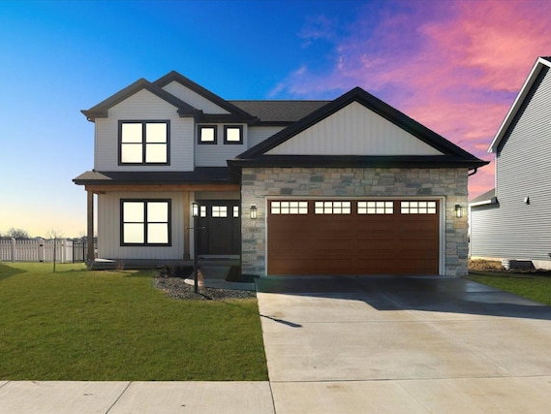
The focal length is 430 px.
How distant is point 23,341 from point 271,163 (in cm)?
824

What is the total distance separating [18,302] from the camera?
395 inches

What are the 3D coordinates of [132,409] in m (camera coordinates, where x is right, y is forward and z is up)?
(-1.55, 4.64, -2.19)

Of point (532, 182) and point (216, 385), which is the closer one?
point (216, 385)

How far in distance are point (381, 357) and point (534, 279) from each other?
9835mm

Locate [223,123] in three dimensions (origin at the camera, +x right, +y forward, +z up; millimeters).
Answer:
(-2280, 18623, 3637)

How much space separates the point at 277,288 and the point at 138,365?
6.01 m

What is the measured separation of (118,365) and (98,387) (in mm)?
708

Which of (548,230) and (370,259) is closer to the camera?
(370,259)

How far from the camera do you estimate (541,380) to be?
542 cm

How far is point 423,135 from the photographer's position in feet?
45.1

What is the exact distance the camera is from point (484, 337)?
7.20 m

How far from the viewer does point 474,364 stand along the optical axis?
19.7ft

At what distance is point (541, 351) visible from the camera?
6520 millimetres

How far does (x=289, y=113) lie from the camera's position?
66.9 ft

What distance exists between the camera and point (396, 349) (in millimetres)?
6655

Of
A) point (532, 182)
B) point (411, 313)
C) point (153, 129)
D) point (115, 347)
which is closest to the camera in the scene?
point (115, 347)

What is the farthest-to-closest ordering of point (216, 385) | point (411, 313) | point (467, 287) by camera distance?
1. point (467, 287)
2. point (411, 313)
3. point (216, 385)

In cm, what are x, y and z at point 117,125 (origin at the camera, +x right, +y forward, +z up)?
(-647, 1761, 334)

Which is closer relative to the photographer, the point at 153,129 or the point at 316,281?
the point at 316,281

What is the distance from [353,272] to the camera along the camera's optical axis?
13.6 meters

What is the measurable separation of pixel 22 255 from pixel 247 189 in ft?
54.1

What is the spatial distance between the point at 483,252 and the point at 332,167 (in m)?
16.7
